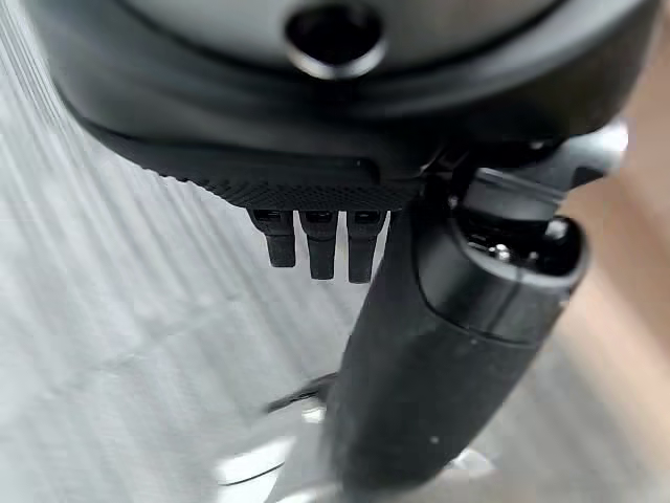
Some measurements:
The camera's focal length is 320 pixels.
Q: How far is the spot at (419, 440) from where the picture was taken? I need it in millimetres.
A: 76
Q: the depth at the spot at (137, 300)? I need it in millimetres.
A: 565
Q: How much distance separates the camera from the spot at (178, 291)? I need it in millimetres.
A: 578
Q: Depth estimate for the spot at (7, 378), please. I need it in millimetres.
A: 509
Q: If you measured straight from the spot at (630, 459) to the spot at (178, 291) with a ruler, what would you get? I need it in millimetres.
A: 940
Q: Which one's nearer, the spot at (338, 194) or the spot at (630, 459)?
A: spot at (338, 194)
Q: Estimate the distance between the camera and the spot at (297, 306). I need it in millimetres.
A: 602
